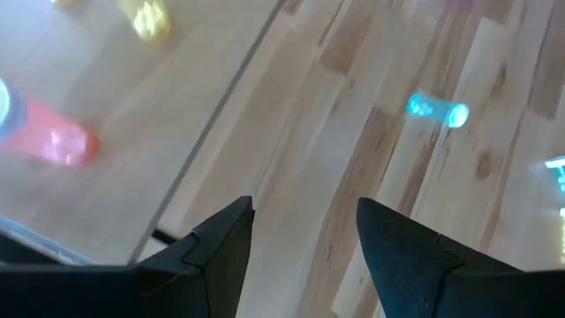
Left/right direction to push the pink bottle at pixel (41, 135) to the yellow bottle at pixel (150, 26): right.
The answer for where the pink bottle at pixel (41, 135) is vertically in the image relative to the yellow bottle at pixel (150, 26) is down.
